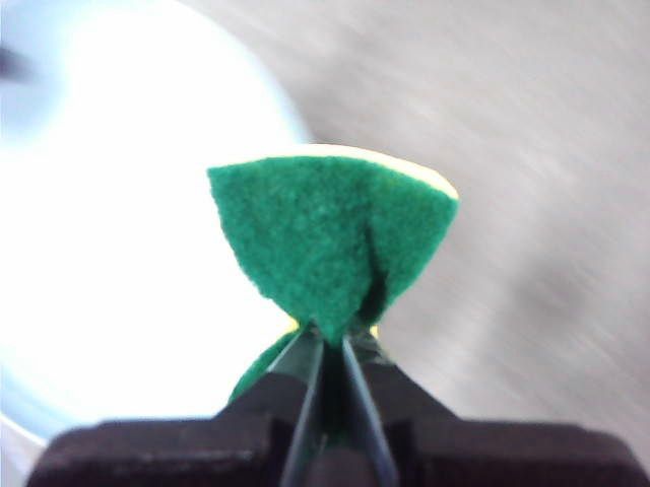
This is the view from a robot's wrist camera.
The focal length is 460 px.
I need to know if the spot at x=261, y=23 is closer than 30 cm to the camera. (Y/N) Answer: N
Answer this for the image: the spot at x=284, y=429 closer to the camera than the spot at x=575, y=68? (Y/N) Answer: Y
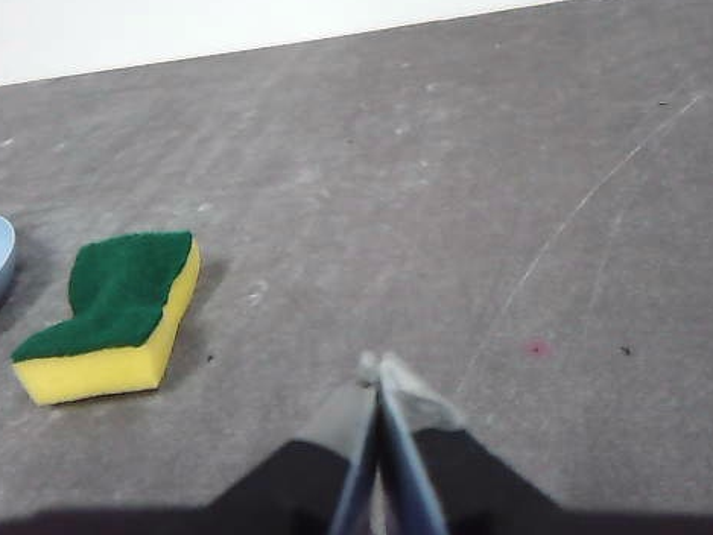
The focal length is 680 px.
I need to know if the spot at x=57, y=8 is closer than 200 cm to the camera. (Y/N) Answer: Y
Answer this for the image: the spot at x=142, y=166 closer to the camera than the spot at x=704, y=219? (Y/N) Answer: N
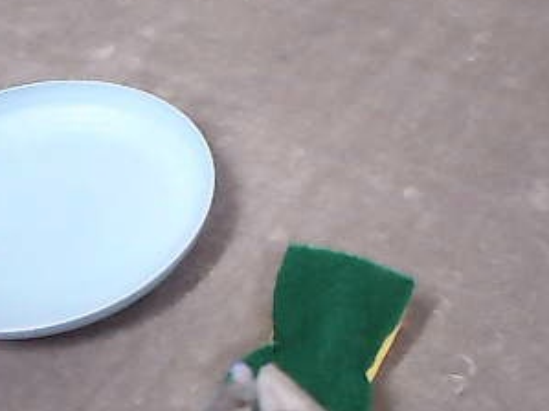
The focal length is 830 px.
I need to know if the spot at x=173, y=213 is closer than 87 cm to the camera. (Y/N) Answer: Y
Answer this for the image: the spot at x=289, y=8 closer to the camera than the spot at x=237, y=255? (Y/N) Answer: N
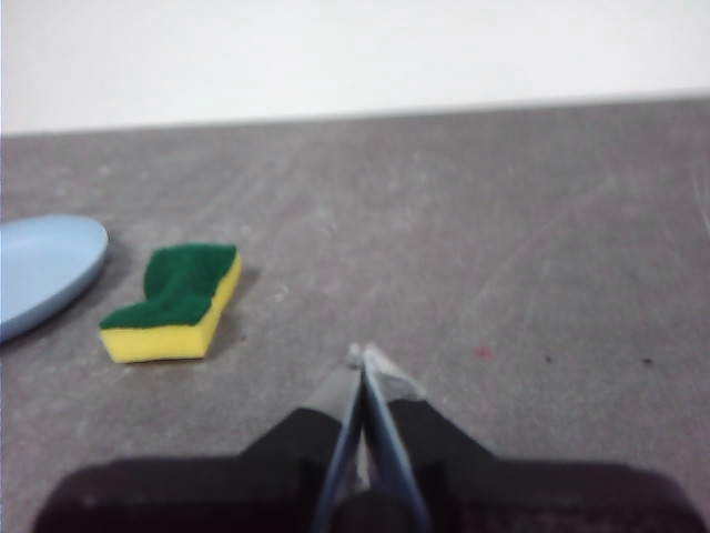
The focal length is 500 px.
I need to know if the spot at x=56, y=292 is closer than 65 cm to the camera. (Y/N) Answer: Y
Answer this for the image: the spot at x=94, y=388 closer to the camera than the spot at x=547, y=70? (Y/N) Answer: Y
